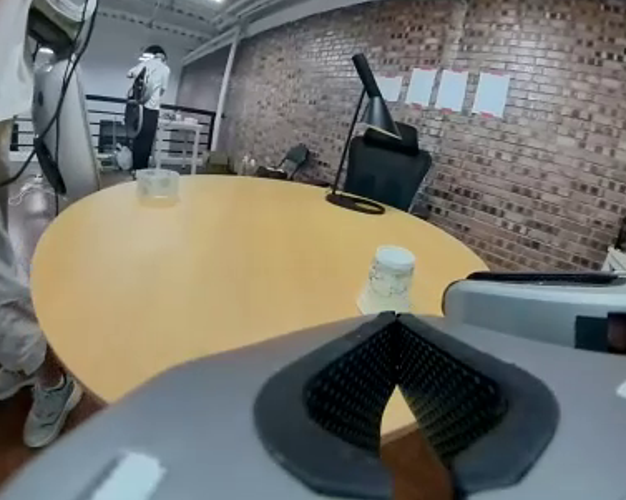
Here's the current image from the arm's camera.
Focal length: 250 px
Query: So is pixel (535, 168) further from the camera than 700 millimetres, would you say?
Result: Yes
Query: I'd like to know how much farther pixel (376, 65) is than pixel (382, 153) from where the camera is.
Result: Roughly 386 millimetres
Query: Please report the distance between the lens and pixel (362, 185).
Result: Roughly 1458 millimetres
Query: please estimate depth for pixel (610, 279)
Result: Roughly 81 millimetres
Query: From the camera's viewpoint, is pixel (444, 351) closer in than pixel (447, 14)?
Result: Yes
